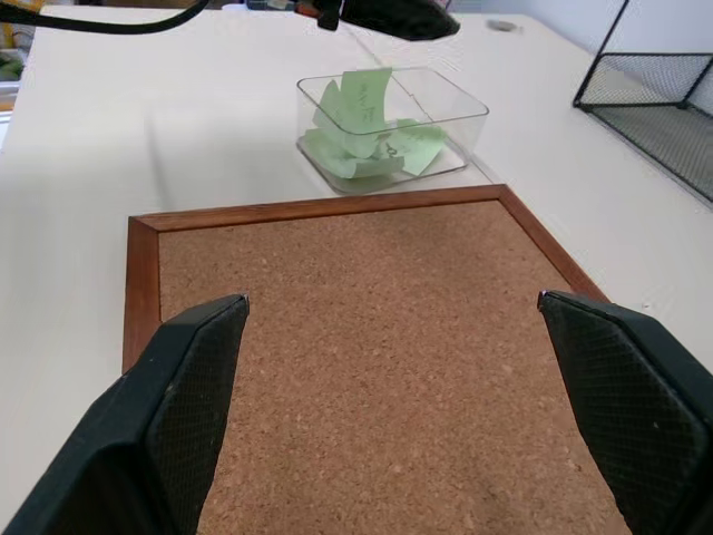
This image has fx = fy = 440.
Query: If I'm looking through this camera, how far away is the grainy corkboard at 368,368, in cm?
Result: 22.8
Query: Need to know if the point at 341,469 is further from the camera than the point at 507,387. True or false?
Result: False.
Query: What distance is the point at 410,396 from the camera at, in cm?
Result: 22.0
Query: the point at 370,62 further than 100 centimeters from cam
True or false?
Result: False.
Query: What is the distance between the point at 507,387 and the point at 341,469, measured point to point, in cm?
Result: 9.9
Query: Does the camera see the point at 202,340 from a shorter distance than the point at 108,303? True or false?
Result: True.
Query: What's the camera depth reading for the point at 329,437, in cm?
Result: 20.0
